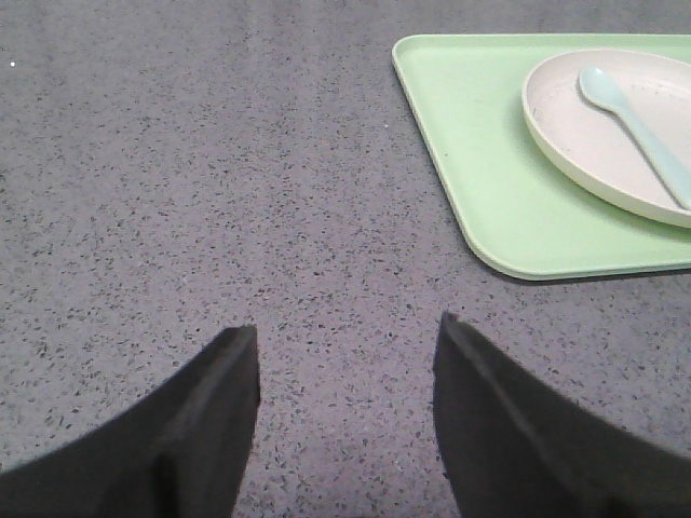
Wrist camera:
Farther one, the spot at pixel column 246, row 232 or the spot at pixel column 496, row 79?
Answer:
The spot at pixel column 496, row 79, it's more distant.
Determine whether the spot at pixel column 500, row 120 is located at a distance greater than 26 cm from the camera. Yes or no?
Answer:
Yes
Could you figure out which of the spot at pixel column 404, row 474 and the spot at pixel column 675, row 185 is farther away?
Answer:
The spot at pixel column 675, row 185 is the farther one.
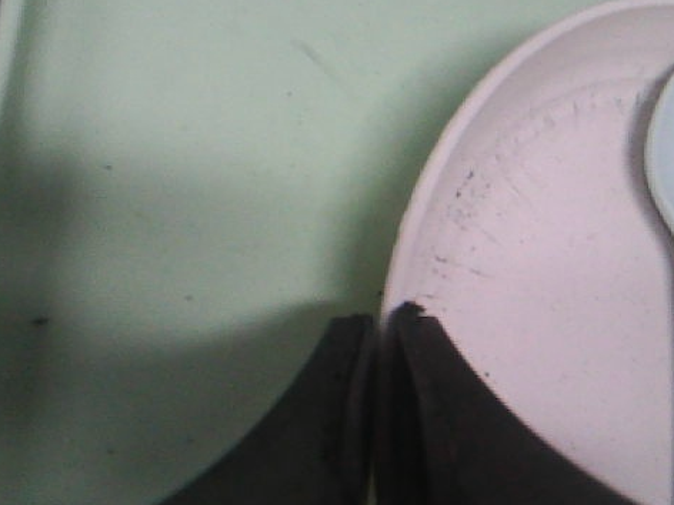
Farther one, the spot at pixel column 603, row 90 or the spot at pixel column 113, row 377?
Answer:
The spot at pixel column 603, row 90, it's more distant.
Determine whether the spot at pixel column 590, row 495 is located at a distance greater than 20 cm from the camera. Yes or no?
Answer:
No
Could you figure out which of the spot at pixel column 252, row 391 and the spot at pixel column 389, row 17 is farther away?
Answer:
The spot at pixel column 389, row 17 is the farther one.
